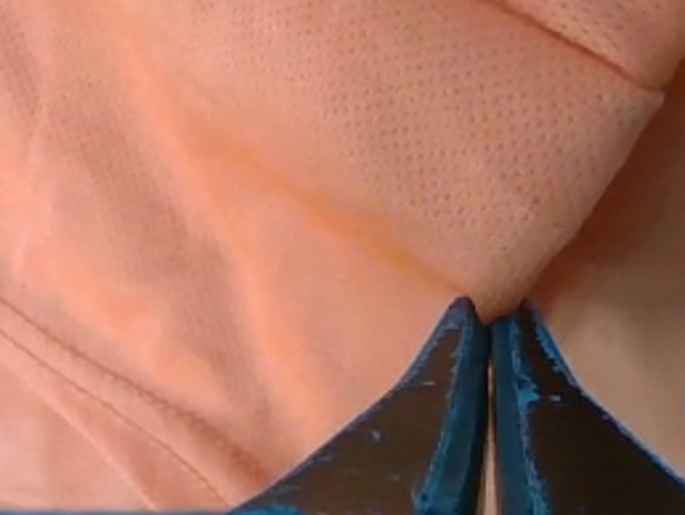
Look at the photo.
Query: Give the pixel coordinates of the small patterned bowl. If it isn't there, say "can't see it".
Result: can't see it
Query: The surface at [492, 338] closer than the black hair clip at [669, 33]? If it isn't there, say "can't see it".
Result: can't see it
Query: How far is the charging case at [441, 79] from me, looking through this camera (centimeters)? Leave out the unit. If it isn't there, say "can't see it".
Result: can't see it
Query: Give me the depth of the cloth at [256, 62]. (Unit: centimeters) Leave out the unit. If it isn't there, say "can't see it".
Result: 15.1
